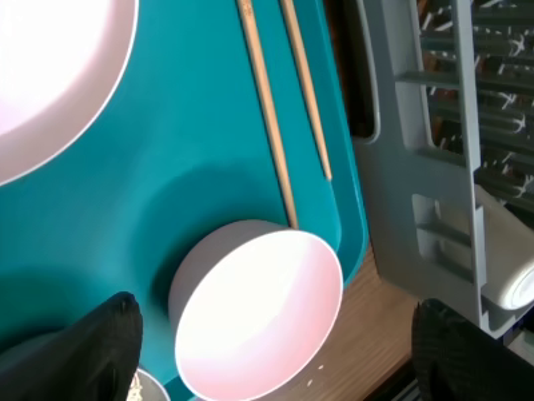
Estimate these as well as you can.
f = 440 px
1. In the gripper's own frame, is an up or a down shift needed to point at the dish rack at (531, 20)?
Up.
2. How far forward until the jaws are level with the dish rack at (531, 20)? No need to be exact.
About 23 cm.
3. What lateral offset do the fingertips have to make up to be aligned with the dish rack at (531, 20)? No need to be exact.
Right 17 cm.
